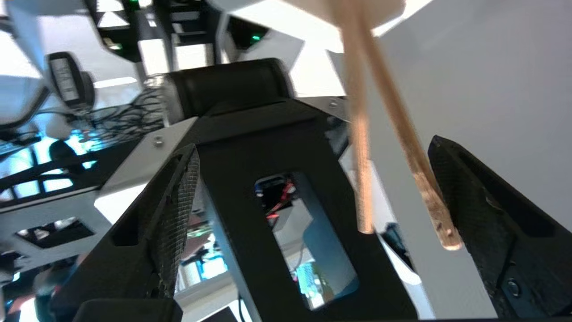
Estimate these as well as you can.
From the viewpoint of this photo, pixel (130, 159) is 287 mm away.
Measured from the camera, the closer of pixel (38, 220) and the chopsticks near (360, 147) is the chopsticks near (360, 147).
From where the picture was taken, pixel (20, 208) is about 254 mm away.
From the lens, pixel (68, 203) is about 269 mm away.
Pixel (38, 200) sits 256 mm from the camera.
From the viewpoint of this photo, pixel (46, 210) is 267 mm away.
